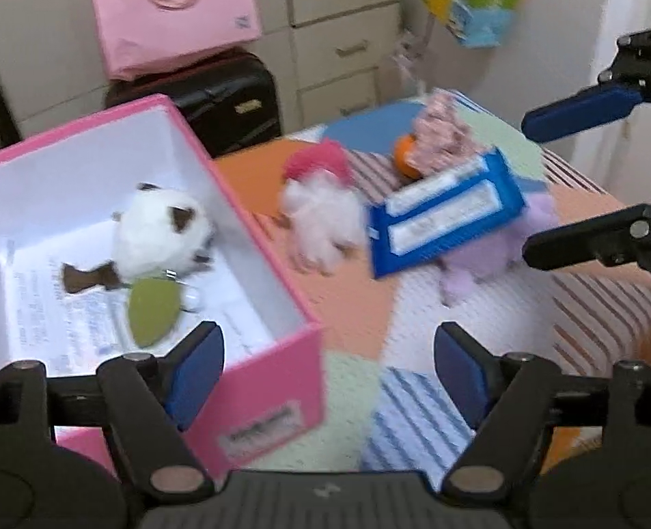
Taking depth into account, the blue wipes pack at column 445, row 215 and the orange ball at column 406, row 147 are 11 centimeters apart.
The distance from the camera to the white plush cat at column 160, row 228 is 36 centimeters.
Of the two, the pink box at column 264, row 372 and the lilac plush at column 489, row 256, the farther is the lilac plush.
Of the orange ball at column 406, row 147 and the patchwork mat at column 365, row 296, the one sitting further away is the orange ball.
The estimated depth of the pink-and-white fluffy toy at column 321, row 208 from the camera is 40 centimeters.
